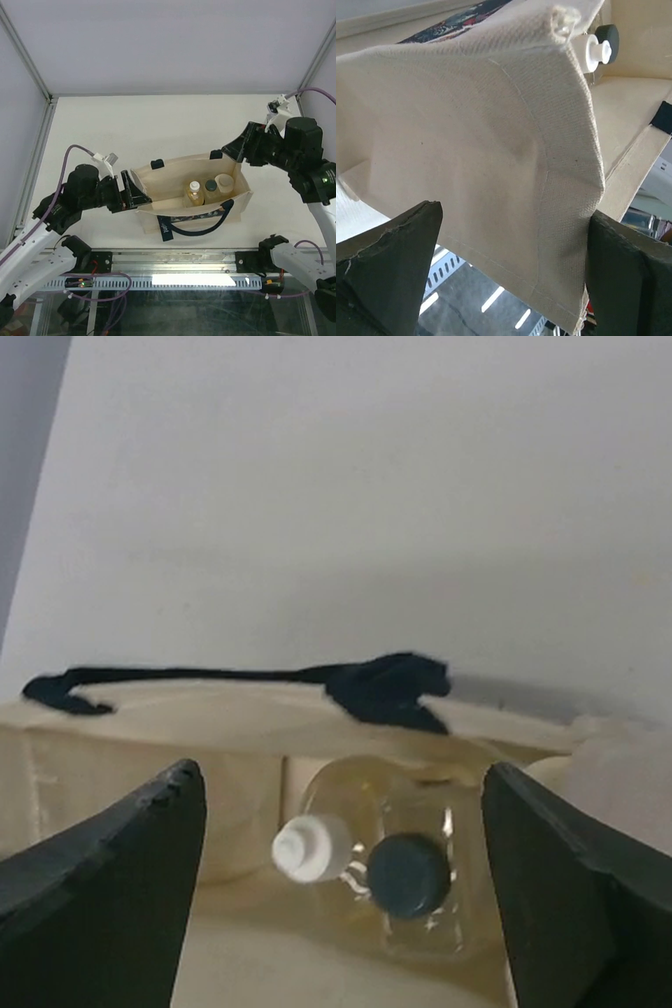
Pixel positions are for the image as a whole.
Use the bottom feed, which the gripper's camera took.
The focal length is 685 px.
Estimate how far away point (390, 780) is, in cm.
32.4
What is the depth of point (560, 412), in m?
0.464
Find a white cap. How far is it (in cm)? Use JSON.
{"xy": [309, 847], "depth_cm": 30.5}
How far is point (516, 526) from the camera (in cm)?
47.0
